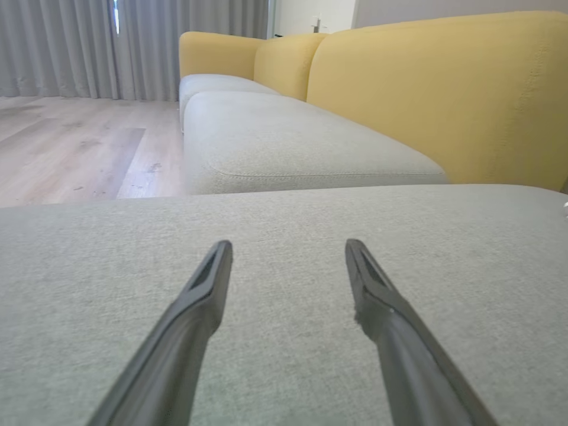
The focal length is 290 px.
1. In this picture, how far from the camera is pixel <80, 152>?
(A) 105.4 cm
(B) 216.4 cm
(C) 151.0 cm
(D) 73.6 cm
(C) 151.0 cm
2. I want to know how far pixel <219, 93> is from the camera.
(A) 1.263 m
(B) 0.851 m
(A) 1.263 m
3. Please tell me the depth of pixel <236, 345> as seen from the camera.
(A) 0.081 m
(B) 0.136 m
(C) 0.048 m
(B) 0.136 m
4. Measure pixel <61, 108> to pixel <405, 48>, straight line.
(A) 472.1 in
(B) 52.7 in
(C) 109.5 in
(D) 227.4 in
(C) 109.5 in
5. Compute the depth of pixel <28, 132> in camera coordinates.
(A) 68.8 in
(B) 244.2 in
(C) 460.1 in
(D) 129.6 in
(A) 68.8 in
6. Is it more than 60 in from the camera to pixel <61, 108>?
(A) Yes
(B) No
(A) Yes
